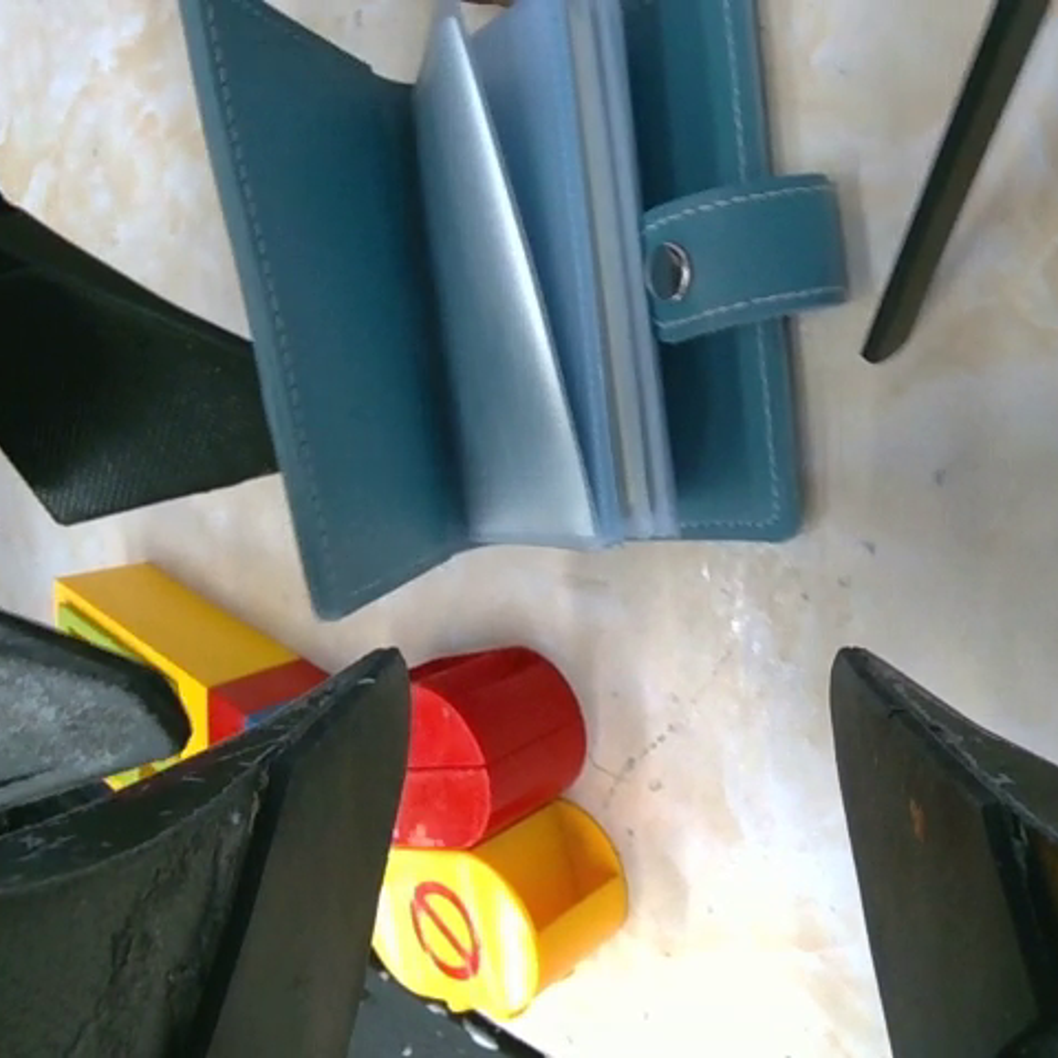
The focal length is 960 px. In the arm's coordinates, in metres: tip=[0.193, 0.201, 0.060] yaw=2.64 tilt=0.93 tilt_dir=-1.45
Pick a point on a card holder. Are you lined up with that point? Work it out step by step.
Card holder: at (519, 331)
Going straight down, the gripper lands at: (779, 609)
Offset right in the picture ~ -0.032 m
Offset up in the picture ~ 0.053 m
Picture right, in the arm's axes = (cos(yaw), sin(yaw)) = (cos(2.64), sin(2.64)) = (-0.877, 0.481)
Picture up, in the arm's axes = (-sin(yaw), cos(yaw)) = (-0.481, -0.877)
Move = offset right * picture right + offset up * picture up = -0.032 * (-0.877, 0.481) + 0.053 * (-0.481, -0.877) = (0.003, -0.062) m
Goal = tip + move = (0.193, 0.201) + (0.003, -0.062) = (0.196, 0.139) m
Distance to move = sqrt(0.003**2 + (-0.062)**2) = 0.062 m
Lined up (within 0.02 m)? 0.062 >= 0.02, so no
